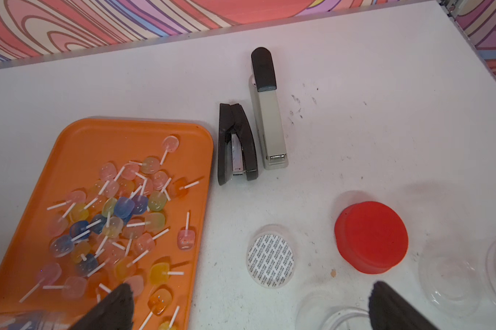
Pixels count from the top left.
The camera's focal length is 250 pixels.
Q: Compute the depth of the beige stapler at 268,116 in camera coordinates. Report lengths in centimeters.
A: 30.8
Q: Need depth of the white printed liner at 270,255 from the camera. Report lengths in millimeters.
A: 281
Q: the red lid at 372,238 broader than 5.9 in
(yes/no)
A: No.
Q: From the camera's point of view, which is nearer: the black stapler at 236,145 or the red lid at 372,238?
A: red lid
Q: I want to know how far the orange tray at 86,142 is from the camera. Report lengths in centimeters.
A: 34.8
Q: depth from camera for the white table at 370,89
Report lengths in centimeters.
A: 37.4
